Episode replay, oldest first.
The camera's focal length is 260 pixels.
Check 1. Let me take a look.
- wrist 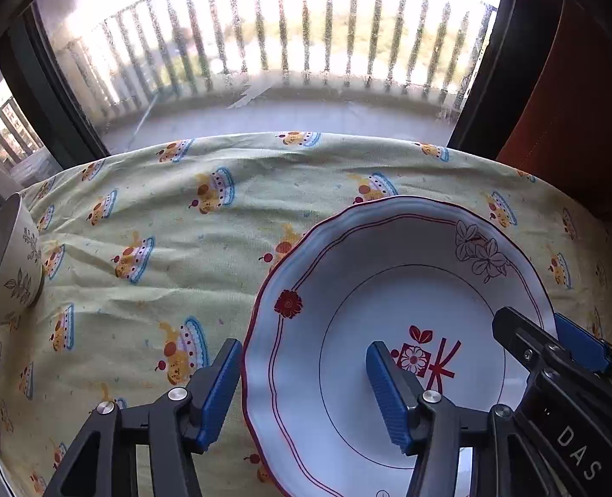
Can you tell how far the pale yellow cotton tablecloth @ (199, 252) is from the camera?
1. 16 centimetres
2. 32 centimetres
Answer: 1
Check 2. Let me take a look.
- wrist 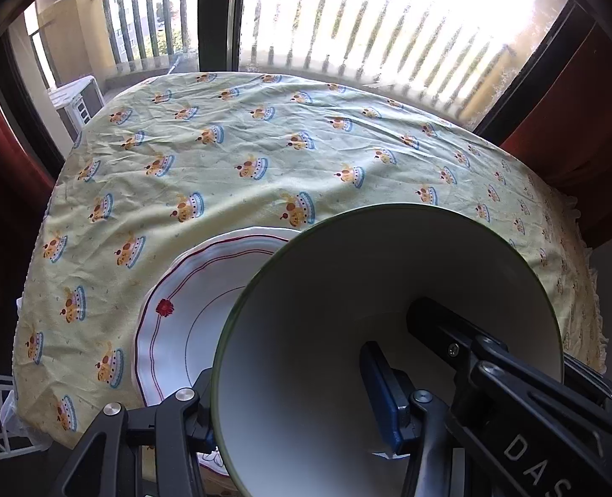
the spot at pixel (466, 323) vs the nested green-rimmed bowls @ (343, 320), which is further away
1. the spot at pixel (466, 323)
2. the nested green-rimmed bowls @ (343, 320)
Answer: 2
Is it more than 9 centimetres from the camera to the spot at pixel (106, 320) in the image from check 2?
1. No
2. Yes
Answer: 2
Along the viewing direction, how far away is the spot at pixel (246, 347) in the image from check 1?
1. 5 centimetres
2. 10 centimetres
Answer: 2
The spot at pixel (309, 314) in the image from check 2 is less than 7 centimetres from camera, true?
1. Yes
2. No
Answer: 2
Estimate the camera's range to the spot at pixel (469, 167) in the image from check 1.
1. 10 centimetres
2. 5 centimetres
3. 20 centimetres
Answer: 3
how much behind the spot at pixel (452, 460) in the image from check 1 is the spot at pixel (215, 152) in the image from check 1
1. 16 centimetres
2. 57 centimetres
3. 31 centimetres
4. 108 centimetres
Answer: 1
